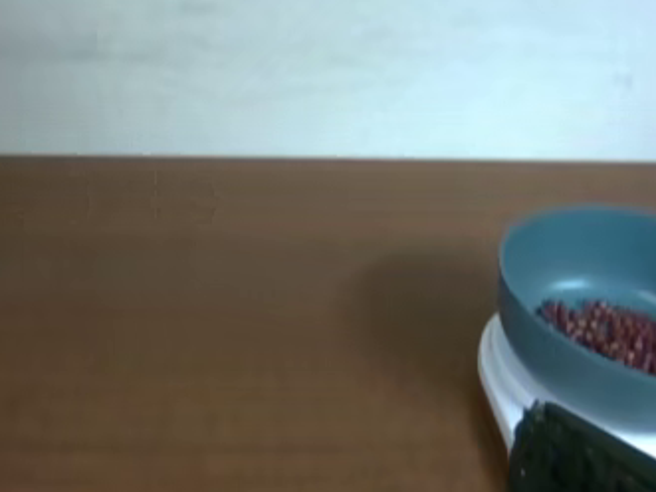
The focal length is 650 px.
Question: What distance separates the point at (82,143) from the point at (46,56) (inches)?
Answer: approximately 4.2 in

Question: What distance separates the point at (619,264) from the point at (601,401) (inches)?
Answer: approximately 5.7 in

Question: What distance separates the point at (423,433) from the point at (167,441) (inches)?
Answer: approximately 6.6 in

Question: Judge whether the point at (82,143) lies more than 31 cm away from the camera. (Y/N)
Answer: Y

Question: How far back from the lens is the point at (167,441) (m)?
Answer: approximately 0.417 m

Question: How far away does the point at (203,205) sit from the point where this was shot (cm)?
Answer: approximately 63.8 cm

